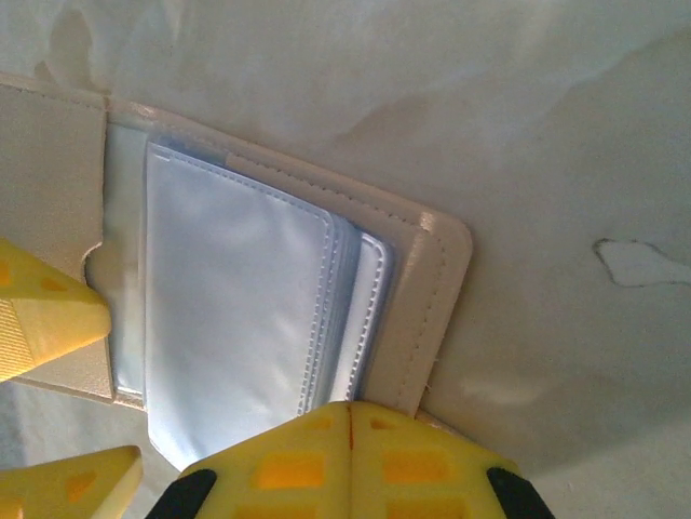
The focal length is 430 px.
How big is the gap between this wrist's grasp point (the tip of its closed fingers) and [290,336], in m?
0.023

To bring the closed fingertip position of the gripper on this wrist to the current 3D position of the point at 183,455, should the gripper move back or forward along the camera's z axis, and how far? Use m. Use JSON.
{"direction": "forward", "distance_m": 0.033}

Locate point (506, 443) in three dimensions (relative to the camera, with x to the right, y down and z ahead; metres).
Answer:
(0.031, 0.034, 0.080)

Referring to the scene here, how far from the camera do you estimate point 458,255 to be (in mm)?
75

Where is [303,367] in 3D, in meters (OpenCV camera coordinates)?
(-0.009, 0.023, 0.094)

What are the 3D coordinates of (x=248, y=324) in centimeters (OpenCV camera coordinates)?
(-2.3, 1.4, 9.9)

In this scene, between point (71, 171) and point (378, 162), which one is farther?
point (71, 171)

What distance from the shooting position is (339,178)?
0.280ft

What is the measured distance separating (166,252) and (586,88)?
0.309ft

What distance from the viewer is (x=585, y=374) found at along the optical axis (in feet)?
0.227

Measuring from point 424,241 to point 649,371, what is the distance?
40 millimetres

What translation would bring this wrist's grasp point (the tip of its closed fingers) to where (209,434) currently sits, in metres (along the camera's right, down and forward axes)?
(-0.038, 0.012, 0.024)

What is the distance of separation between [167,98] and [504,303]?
9.6 centimetres

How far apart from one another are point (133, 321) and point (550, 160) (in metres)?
0.121

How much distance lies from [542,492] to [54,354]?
127mm

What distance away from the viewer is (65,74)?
0.134m

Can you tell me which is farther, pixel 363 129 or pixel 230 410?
pixel 230 410

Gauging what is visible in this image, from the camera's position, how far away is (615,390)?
0.067 m

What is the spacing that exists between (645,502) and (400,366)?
4.6 cm

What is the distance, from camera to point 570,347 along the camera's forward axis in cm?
6.9

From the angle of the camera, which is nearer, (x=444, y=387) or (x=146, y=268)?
(x=444, y=387)

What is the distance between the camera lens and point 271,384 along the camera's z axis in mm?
101

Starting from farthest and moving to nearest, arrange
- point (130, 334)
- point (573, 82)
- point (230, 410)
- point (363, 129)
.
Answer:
point (130, 334) → point (230, 410) → point (363, 129) → point (573, 82)

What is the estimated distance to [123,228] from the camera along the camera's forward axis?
0.397ft

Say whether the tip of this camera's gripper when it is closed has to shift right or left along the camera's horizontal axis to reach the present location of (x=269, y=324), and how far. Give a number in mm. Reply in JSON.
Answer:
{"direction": "left", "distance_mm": 18}

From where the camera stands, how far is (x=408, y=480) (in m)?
0.064

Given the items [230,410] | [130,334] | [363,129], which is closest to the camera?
[363,129]
